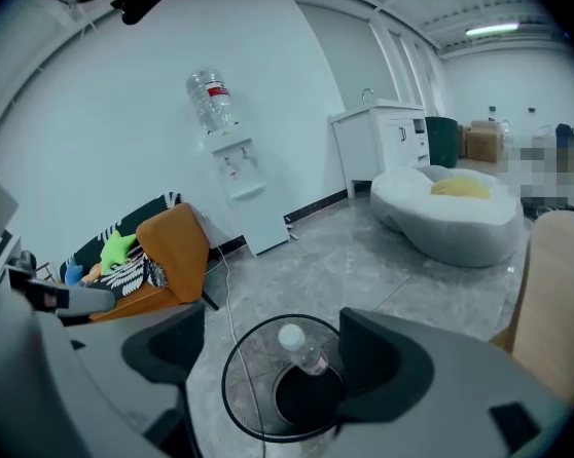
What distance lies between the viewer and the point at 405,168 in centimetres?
100.2

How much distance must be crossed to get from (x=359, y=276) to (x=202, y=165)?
119.6cm

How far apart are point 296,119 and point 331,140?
0.38 meters

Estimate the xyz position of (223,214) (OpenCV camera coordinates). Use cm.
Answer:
(-49.1, -11.8, 114.3)

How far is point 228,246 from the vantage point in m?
1.23

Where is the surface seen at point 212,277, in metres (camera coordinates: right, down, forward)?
(-0.513, 0.340, 0.971)

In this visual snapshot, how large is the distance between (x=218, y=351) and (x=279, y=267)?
532 millimetres

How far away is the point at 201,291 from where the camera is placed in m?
0.62

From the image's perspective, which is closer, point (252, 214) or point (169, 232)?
point (169, 232)

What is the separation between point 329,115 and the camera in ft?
4.04

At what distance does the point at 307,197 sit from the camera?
4.553 feet

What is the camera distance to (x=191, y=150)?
0.92 meters

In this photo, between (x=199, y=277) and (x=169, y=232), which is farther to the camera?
(x=199, y=277)

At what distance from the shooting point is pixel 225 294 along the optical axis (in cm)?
79.0

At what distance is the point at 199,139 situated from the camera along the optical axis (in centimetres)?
91.3

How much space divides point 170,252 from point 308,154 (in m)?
1.24

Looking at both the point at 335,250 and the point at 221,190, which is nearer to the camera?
the point at 335,250
